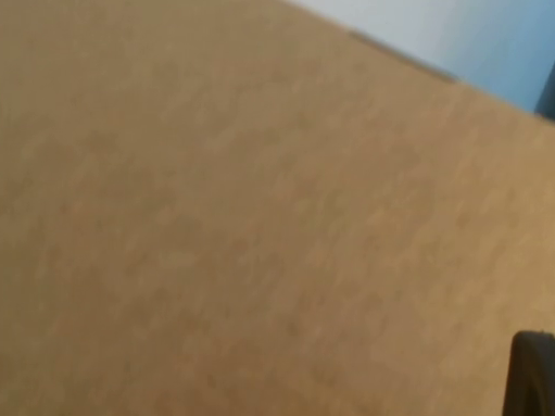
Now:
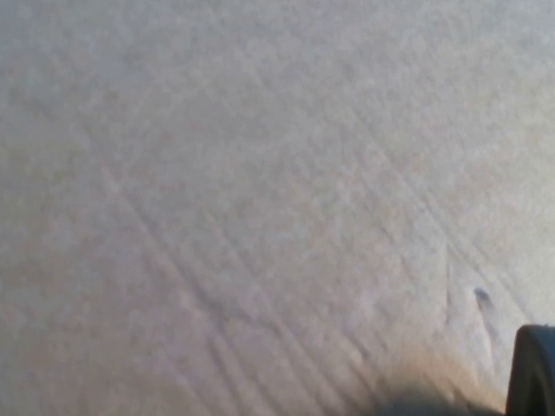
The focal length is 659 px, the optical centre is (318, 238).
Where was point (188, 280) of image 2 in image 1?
out of view
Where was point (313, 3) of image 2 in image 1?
[241, 274]
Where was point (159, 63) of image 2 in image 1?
[94, 413]
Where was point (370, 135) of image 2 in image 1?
[330, 396]
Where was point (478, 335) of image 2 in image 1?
out of view
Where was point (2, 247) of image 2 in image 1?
out of view
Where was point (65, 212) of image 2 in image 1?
out of view
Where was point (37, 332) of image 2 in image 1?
out of view
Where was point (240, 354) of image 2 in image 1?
out of view
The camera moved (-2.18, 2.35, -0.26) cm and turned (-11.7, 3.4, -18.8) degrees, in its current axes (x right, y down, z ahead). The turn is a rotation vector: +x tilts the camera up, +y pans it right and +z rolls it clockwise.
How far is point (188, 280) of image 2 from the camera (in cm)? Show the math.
In image 1: out of view, so can't triangulate
Estimated depth: about 10.1 cm
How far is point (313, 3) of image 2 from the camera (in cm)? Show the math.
In image 1: (241, 274)
Lens distortion: small
With the camera's turn undone = (241, 274) rotated by (11.7, -3.4, 18.8) degrees = (215, 107)
Parallax in y = 107 - 3 = 104 px
Pixels from centre = 107 - 238 = -131 px
Depth = (focal length * move down - pixels from centre * move ahead) / parallax = (659 * 2.35 - (-131) * (-0.26)) / 104 = (1548.65 - 34.06) / 104 = 1514.59 / 104 = 14.6 cm
